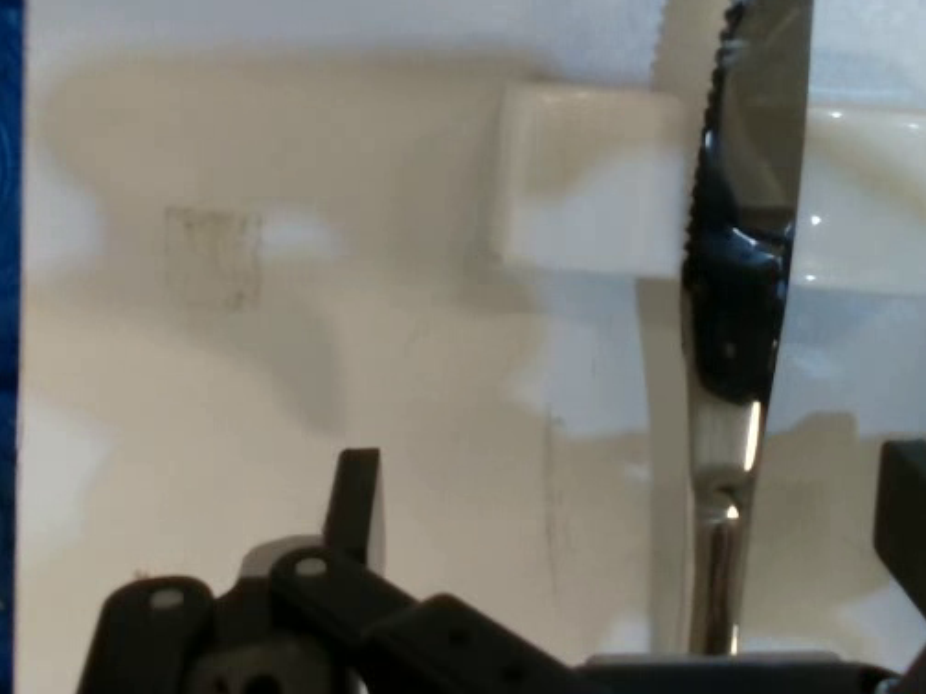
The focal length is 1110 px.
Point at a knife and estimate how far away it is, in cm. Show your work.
Pixel: (735, 279)
Edges: (688, 239), (790, 252)
Apparent size = sqrt((790 - 688)**2 + (252 - 239)**2) = 103 px
True size ~ 1.6 cm
Distance = focal length * true size / apparent size = 1110 * 1.6 / 103 = 17.2 cm
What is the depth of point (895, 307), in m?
0.205
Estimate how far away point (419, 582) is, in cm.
22.5
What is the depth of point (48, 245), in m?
0.217
